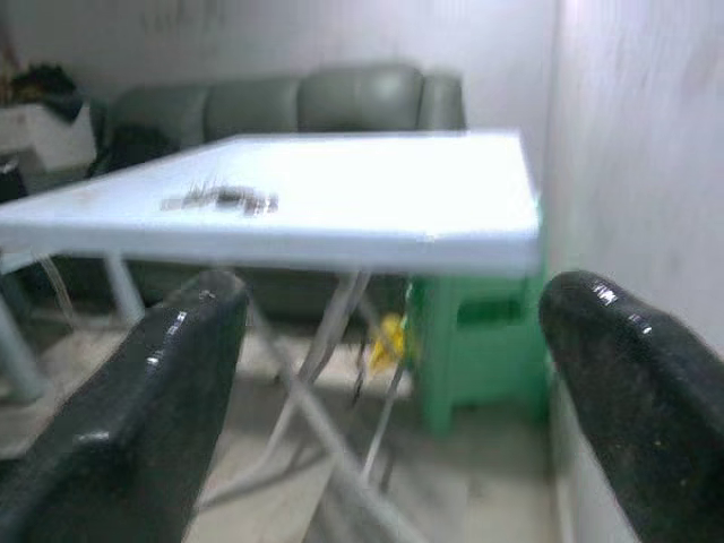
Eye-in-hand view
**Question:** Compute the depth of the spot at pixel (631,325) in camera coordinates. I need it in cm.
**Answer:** 7.4cm

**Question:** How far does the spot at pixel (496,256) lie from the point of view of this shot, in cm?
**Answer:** 45.2cm

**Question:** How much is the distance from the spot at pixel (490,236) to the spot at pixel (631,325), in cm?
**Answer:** 38.7cm

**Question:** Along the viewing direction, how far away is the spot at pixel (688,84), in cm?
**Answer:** 47.6cm

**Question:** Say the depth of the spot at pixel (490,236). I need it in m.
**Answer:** 0.450m

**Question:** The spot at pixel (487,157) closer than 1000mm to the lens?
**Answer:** Yes

